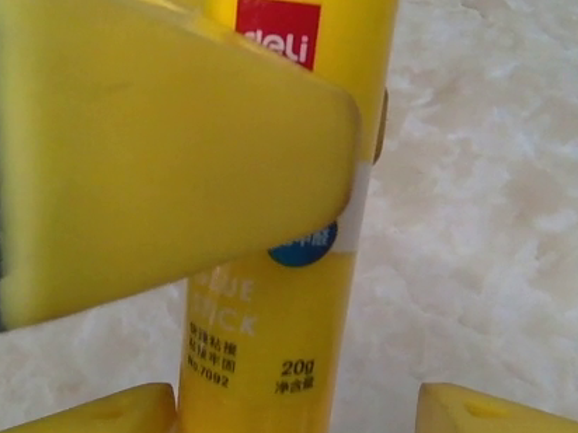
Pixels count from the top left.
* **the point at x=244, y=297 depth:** 0.073 m
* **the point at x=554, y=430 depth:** 0.073 m
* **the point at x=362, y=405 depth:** 0.344 m
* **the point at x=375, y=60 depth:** 0.067 m
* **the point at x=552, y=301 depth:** 0.335 m
